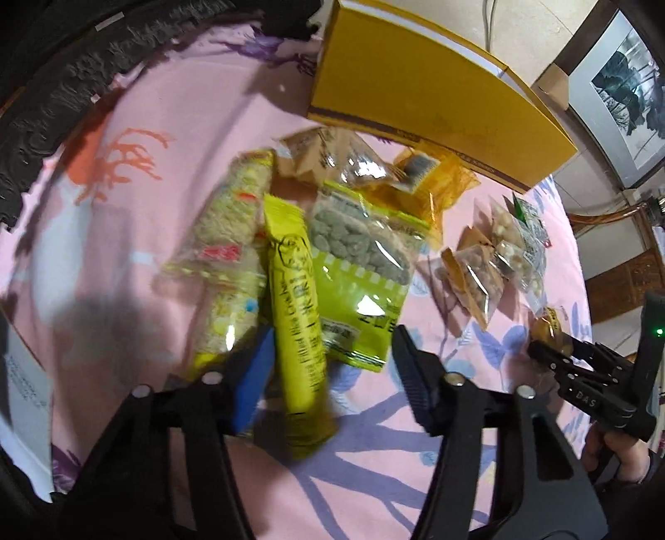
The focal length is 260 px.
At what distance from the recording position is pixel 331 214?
0.514ft

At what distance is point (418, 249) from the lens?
0.169m

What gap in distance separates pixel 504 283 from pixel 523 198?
0.679 ft

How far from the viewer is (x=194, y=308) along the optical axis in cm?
13.2

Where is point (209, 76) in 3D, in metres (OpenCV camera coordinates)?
(-0.148, -0.227, 0.219)

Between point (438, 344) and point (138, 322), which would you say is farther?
point (438, 344)

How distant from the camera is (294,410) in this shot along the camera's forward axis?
4.14 inches

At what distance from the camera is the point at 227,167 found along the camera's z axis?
17.4 centimetres

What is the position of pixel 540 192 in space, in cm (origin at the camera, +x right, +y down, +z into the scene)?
(36.6, -12.7, 32.3)

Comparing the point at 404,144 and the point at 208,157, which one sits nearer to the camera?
the point at 208,157

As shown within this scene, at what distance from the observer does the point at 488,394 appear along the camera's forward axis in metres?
0.065

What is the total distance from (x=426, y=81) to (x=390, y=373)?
0.233 metres

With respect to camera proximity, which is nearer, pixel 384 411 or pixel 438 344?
pixel 384 411

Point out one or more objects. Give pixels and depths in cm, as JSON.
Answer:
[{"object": "green bag", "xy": [365, 287], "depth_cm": 14.9}, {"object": "yellow stick pack", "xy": [297, 324], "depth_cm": 11.6}]

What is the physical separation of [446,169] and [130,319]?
249mm

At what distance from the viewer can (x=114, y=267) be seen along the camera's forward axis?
0.117 meters

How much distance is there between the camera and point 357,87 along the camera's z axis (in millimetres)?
182

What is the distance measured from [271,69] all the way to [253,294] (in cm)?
29.5
